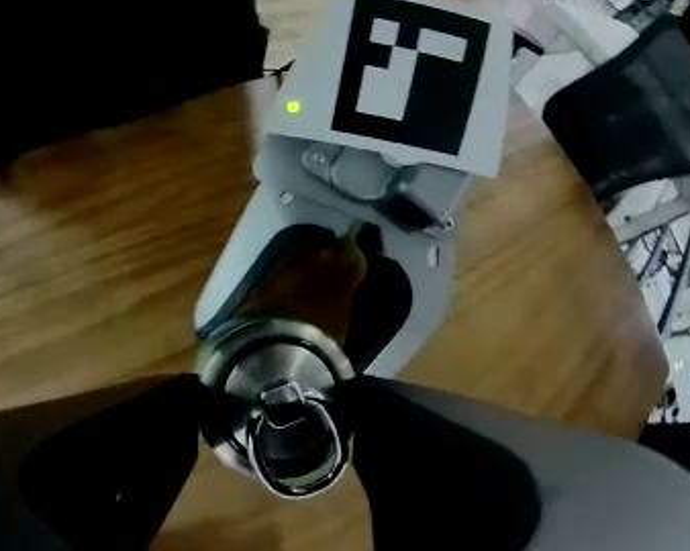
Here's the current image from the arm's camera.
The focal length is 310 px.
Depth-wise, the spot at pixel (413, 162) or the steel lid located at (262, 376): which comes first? the steel lid located at (262, 376)
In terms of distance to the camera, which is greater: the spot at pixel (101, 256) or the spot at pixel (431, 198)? the spot at pixel (101, 256)
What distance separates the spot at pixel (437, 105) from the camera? 10.2 centimeters
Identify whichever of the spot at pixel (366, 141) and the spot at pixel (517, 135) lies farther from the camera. the spot at pixel (517, 135)
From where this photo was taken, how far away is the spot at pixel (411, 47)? 9.2 centimeters
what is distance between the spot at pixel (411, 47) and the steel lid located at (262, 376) 12.1 centimeters
